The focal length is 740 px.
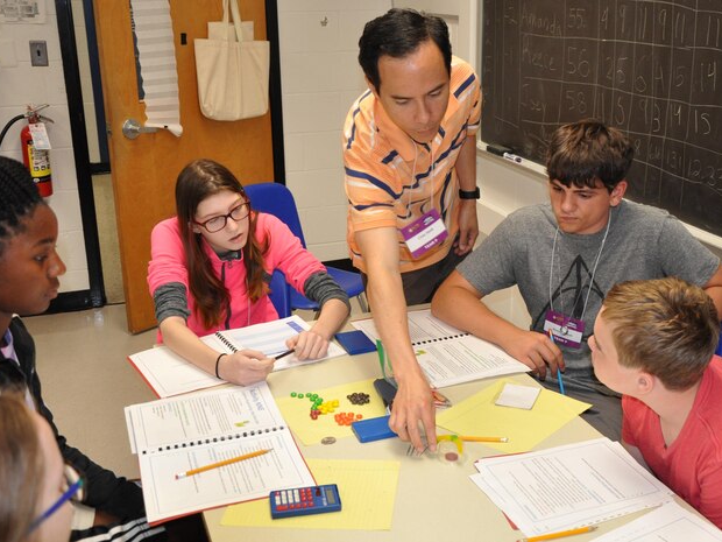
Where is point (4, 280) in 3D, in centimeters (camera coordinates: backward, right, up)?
(-144, -69, -2)

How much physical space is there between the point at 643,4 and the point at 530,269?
98 centimetres

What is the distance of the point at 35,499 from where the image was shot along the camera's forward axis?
878mm

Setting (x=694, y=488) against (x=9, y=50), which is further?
(x=9, y=50)

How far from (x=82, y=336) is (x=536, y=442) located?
323cm

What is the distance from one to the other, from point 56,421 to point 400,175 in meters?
2.09

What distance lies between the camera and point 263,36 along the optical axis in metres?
4.10

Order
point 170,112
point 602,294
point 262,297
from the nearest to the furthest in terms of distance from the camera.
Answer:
point 602,294 < point 262,297 < point 170,112

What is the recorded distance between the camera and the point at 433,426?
58.5 inches

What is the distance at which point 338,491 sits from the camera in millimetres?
1378

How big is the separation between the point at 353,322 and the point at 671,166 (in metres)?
1.13

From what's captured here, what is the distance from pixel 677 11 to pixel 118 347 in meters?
3.11

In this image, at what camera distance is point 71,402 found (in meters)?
3.43

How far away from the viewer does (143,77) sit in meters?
3.71

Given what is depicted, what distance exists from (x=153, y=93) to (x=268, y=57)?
646mm

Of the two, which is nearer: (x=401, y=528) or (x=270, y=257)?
(x=401, y=528)

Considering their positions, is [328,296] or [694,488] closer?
[694,488]

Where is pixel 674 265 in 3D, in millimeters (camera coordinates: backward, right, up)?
(-1983, 851, 16)

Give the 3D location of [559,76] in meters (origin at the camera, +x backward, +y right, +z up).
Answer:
(-2.86, 0.77, 0.76)

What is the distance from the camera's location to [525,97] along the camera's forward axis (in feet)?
10.2

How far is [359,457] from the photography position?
1492 millimetres

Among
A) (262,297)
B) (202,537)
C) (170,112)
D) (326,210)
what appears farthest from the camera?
(326,210)

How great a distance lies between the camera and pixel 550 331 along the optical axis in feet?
6.76
